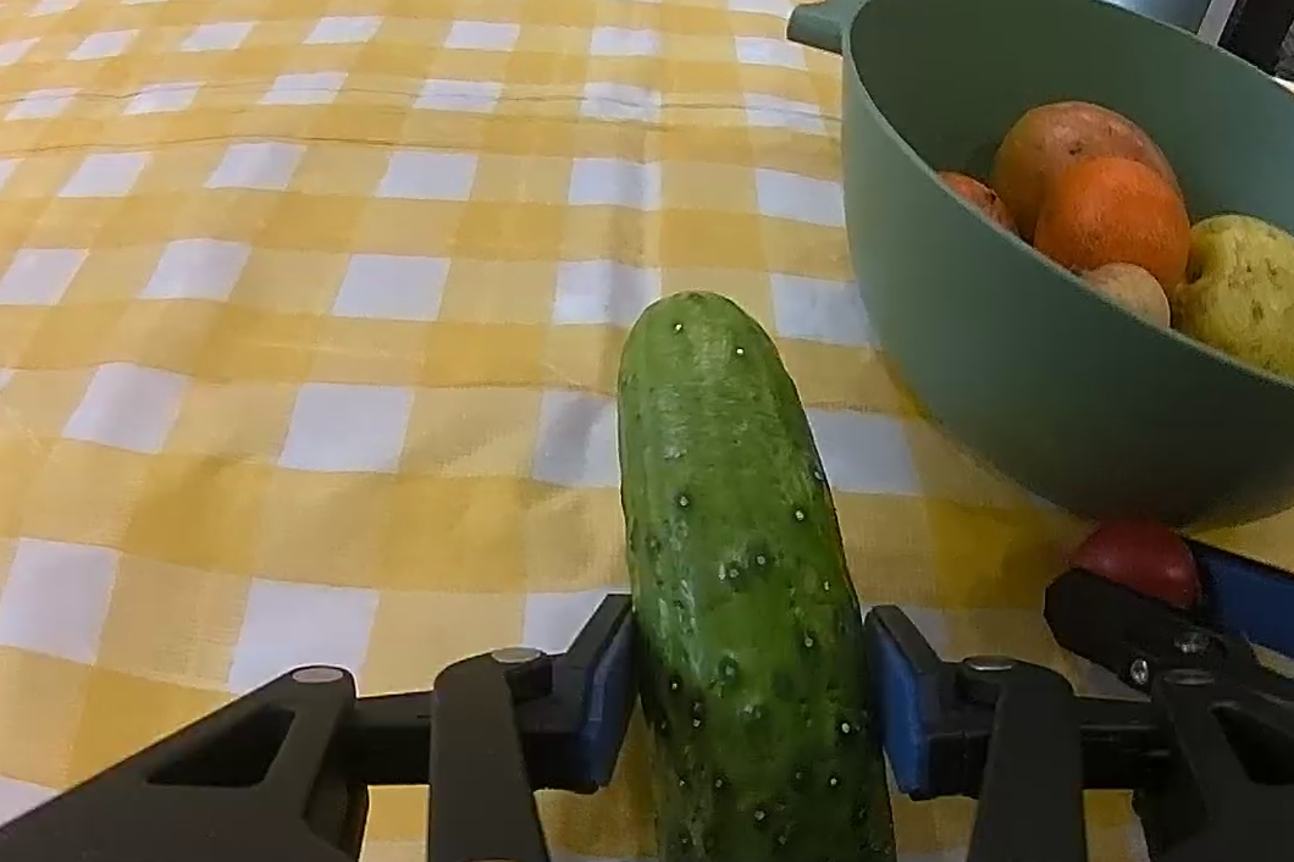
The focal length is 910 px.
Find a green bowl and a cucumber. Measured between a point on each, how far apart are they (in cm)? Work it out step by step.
Green bowl: at (1107, 412), depth ≈ 17.6 cm
Cucumber: at (768, 775), depth ≈ 11.8 cm
Gap across the image ≈ 8.5 cm
Depth gap = 17.6 − 11.8 = 5.8 cm
Distance = √(gap across the image² + depth gap²) = √(8.5² + 5.8²) = 10.3 cm
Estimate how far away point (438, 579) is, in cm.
18.3
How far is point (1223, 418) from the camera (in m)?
0.162
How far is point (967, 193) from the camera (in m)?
0.251
